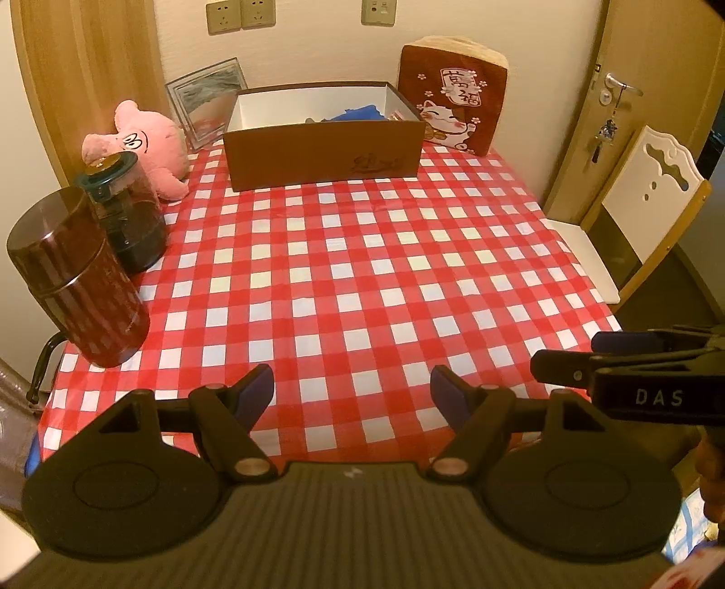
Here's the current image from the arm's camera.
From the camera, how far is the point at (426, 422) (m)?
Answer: Around 0.310m.
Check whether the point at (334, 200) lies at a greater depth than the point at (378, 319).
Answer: Yes.
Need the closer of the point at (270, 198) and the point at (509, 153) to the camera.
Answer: The point at (270, 198).
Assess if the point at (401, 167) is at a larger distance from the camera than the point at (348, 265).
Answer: Yes.
